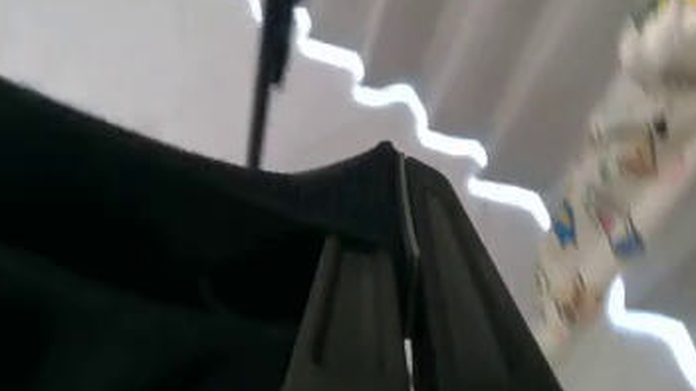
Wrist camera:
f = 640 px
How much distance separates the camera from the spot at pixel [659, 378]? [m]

About 1.24 m.

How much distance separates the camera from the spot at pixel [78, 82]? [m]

About 1.38 m.

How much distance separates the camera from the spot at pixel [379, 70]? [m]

About 1.50 m.

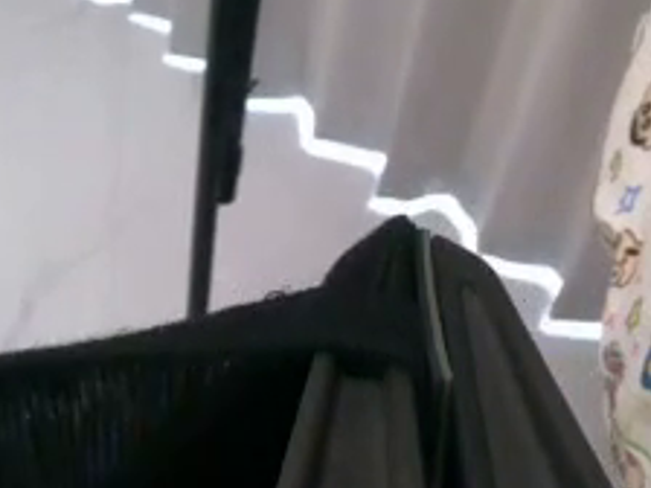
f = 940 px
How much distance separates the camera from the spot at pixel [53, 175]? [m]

About 1.58 m.

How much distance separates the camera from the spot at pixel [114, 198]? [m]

About 1.57 m.

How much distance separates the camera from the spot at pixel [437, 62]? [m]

About 1.36 m.

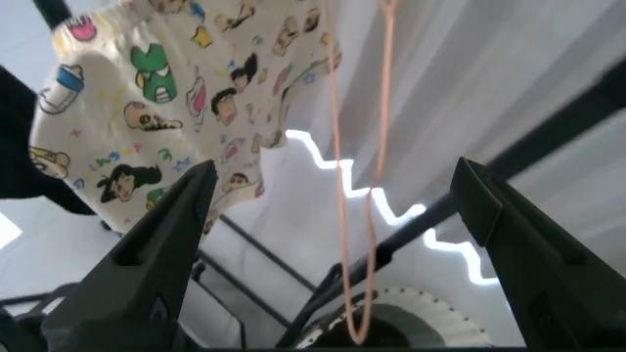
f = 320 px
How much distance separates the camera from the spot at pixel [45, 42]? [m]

About 1.30 m.

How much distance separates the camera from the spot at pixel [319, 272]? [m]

About 1.13 m.

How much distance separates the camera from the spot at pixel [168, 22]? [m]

About 0.28 m.

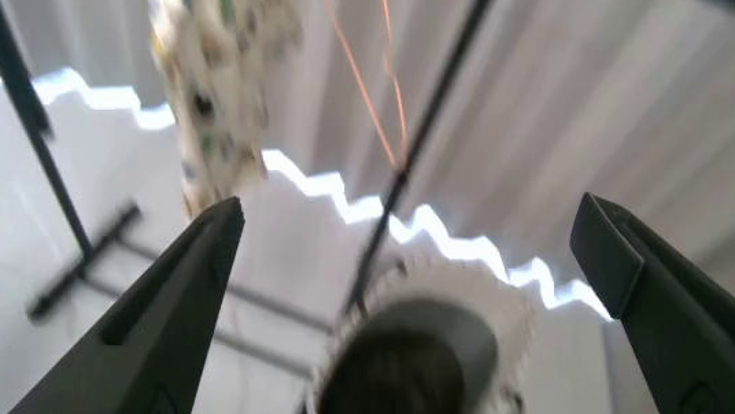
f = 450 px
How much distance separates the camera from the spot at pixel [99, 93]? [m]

About 1.50 m.

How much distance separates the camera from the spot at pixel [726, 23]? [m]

About 0.78 m.

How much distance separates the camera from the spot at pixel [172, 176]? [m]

About 1.45 m.

